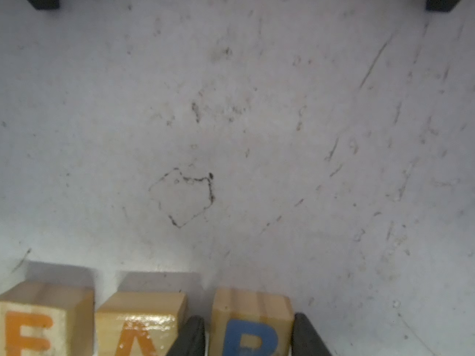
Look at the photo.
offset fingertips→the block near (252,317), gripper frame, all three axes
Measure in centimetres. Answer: 0.2 cm to the right, 1.0 cm up, 0.3 cm back
